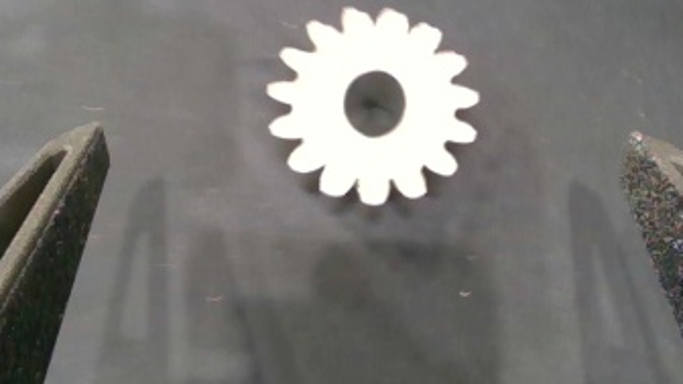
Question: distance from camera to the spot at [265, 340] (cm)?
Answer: Roughly 15.4cm from the viewpoint.

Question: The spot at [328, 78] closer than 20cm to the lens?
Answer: yes

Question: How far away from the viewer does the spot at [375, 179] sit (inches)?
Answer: Close to 5.3in.

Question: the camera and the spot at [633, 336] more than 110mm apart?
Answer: yes

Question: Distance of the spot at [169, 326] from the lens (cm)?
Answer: 15.3cm or so.

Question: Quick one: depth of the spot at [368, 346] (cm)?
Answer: Its depth is about 15.5cm.

